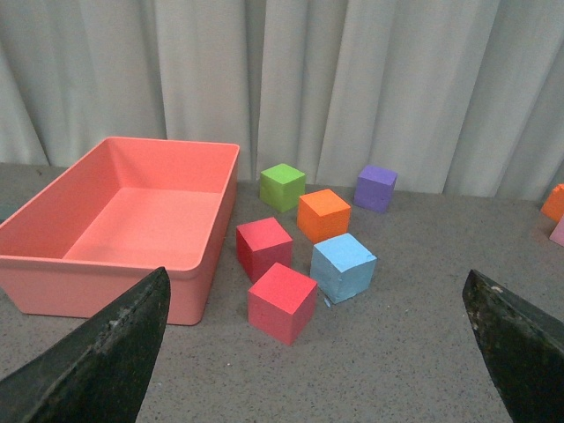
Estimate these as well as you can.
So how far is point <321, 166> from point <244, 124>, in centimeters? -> 17.4
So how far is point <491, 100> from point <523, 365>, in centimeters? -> 68.8
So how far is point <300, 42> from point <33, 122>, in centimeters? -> 56.5
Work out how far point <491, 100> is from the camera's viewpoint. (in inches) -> 24.9
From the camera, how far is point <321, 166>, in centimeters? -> 71.5
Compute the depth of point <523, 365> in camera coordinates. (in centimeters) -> 7.7
